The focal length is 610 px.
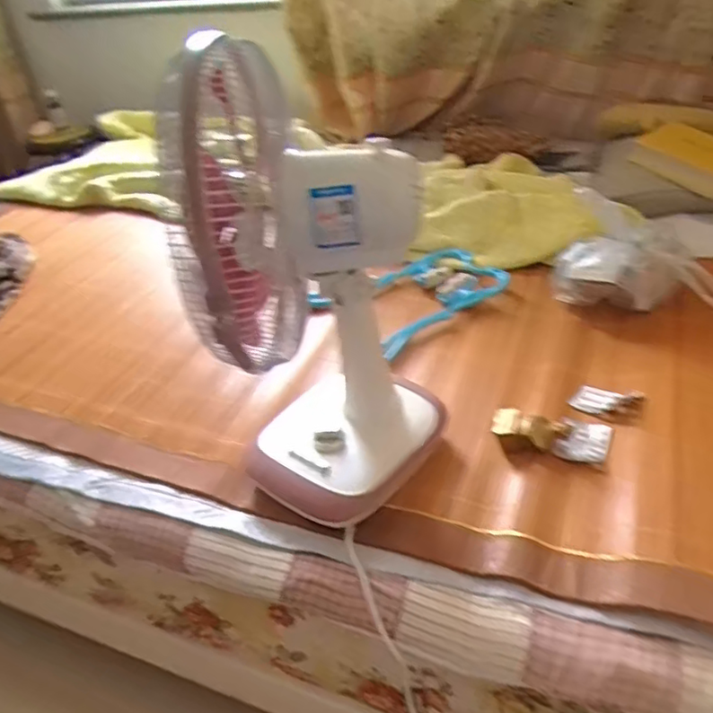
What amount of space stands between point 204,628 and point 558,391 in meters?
0.61

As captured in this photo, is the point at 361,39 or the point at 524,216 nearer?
the point at 524,216

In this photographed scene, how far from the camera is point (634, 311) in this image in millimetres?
1055

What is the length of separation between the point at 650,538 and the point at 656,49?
148.2 centimetres

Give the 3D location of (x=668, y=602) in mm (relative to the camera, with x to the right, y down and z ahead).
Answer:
(315, 248, 618)

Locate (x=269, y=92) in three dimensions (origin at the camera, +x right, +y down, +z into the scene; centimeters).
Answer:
(-9.8, -30.0, 69.7)

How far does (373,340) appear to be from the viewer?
0.77 meters

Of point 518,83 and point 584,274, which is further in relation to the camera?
point 518,83

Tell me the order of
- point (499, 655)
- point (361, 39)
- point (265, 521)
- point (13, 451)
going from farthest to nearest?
point (361, 39), point (13, 451), point (265, 521), point (499, 655)

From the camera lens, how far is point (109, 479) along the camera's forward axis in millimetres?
851

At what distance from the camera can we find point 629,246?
1027 millimetres

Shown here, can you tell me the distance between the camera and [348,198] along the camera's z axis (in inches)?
23.50

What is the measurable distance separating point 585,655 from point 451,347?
1.762 feet

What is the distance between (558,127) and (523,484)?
1395 mm

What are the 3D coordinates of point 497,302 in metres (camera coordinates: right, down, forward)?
(0.259, -0.100, 1.129)

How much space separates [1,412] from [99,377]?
153 millimetres

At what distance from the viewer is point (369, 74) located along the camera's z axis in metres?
1.76

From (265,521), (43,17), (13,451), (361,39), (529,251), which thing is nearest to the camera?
(265,521)

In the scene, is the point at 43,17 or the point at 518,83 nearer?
the point at 518,83

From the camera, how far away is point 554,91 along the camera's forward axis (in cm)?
176.2

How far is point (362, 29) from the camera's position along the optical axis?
5.563ft

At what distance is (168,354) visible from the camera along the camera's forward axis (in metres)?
1.09

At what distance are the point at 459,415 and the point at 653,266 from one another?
42.6cm
